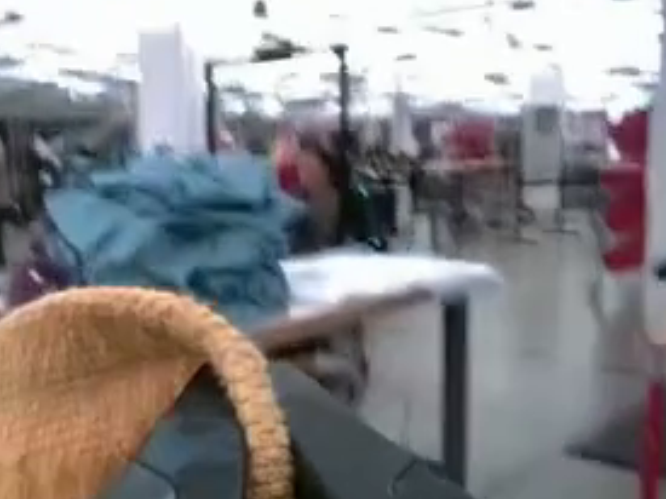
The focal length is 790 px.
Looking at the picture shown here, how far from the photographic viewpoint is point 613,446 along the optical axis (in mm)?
3687

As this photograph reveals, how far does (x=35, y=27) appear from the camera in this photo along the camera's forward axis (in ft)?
15.513

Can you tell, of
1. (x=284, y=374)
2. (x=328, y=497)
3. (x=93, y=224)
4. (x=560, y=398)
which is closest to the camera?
(x=328, y=497)

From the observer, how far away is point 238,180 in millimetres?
1832

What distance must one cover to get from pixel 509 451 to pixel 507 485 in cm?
34.2

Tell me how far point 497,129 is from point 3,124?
308.7cm

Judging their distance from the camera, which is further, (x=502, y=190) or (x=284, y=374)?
(x=502, y=190)

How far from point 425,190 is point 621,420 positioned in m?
1.767

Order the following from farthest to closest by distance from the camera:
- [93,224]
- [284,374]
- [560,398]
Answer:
[560,398] → [93,224] → [284,374]

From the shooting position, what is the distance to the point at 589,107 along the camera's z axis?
17.307ft

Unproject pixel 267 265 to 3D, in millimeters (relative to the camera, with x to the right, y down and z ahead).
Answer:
(-147, 35, 1737)

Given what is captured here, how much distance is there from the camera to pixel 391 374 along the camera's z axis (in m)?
2.927

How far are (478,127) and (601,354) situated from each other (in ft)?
5.043

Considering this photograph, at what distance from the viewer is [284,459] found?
0.083 metres

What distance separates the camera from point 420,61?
501.1cm

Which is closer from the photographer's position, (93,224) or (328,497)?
(328,497)

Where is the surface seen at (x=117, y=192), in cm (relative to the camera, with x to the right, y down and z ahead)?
(-47.7, -12.7, 170.1)

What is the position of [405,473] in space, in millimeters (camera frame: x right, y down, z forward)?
(6, 21, 75)

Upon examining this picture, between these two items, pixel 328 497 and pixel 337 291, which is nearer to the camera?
pixel 328 497

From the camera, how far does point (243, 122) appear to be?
4.083m

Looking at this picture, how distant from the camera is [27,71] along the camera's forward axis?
476.9 centimetres

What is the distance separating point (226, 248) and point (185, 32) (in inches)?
61.35

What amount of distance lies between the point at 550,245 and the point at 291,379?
17.587 feet
